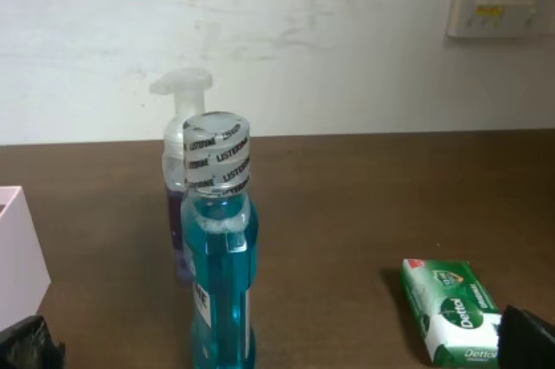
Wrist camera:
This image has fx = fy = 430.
(1) If the green soap packet located at (457,315) slid straight away from the gripper, which way would it move across this image, right or left?
Solution: Right
(2) If the picture loses rows of pixels from its top, does the green soap packet located at (457,315) outlast the teal mouthwash bottle located at (218,210)?
Solution: Yes
(3) Would the teal mouthwash bottle located at (218,210) have a bigger row number than the green soap packet located at (457,315) in an image array where row 0 is the top?
Solution: No
(4) If this photo were flipped top to bottom, would the green soap packet located at (457,315) appear to the left or right of the teal mouthwash bottle located at (218,210)?
Solution: Right
